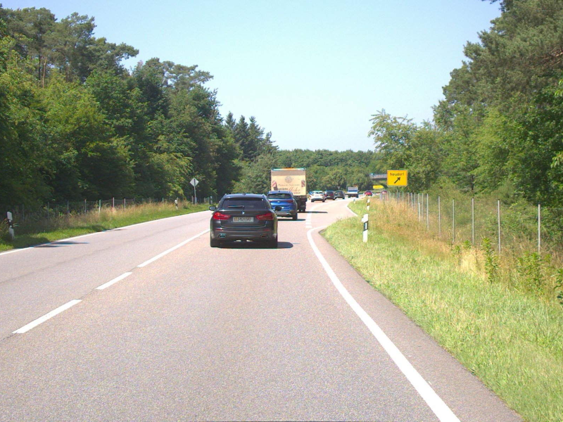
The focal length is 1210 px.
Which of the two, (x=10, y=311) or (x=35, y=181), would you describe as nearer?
(x=10, y=311)

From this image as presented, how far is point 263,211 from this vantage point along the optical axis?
31.7 m

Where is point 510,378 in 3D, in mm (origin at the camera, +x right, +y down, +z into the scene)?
(1780, 1297, 9399)

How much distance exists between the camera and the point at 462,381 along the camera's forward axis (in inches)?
388

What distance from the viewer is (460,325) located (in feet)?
42.3

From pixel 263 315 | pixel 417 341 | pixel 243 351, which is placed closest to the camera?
pixel 243 351

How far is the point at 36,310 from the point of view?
1527 cm

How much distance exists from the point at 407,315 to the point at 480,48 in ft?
66.0

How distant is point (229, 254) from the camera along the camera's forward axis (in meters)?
29.4

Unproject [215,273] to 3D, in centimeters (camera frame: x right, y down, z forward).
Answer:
(-125, 116, 2265)

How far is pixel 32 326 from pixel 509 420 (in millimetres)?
6858

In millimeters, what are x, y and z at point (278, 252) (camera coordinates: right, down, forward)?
(-72, 1023, 29845)

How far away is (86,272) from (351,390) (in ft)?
45.2

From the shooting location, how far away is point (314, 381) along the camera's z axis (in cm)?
981

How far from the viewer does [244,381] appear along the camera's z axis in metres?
9.80

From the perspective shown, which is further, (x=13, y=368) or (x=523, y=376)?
(x=13, y=368)

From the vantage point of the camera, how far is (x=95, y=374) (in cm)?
1010

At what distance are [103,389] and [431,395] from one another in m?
2.52

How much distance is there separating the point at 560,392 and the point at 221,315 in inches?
271

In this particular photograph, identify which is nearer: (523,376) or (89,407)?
(89,407)

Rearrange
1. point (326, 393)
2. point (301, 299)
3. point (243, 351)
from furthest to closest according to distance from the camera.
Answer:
1. point (301, 299)
2. point (243, 351)
3. point (326, 393)

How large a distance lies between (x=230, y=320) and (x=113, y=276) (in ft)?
24.1

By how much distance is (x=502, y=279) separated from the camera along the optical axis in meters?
19.3
